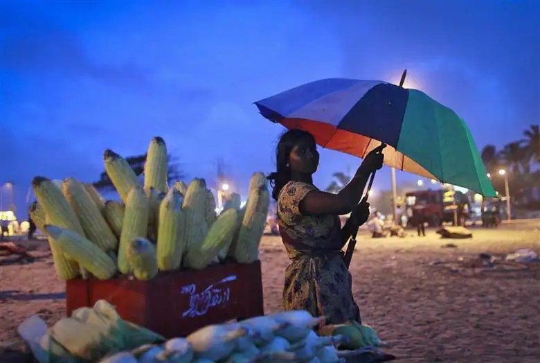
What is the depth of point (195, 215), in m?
2.03
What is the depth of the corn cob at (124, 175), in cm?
210.7
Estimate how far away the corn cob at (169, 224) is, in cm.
180.3
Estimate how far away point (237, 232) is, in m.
2.19
